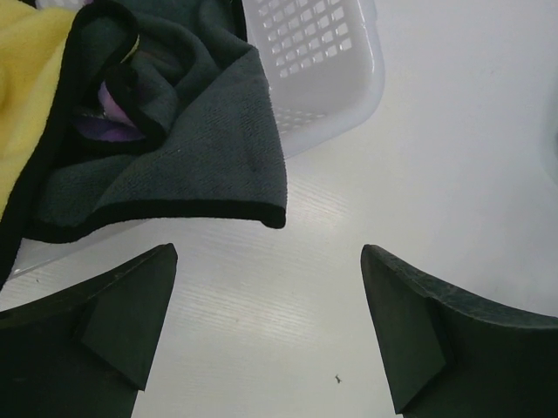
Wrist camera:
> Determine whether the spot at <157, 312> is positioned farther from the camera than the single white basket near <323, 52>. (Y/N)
N
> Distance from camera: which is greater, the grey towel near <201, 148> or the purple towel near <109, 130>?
The purple towel
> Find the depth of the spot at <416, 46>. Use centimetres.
38.0 centimetres
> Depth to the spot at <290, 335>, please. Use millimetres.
353 millimetres
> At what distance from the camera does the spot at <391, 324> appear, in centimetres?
11.4 centimetres
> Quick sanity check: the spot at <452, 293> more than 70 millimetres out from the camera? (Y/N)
Y
